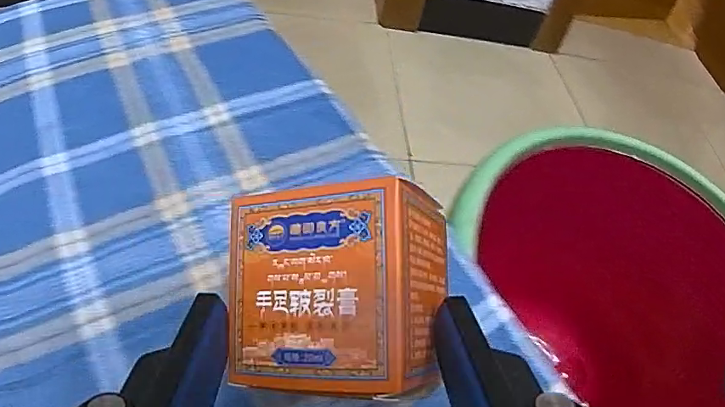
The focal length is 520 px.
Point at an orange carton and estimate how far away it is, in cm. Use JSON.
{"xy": [336, 272], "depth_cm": 10.6}
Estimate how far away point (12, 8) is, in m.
0.297
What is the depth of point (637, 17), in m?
1.710
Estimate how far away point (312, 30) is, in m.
1.288
